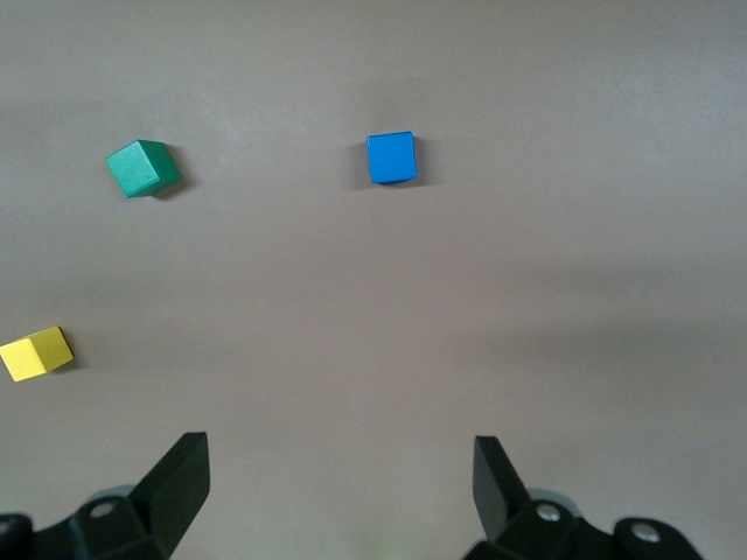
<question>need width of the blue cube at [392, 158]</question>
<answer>0.051 meters.</answer>
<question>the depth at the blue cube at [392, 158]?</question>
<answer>0.481 meters.</answer>
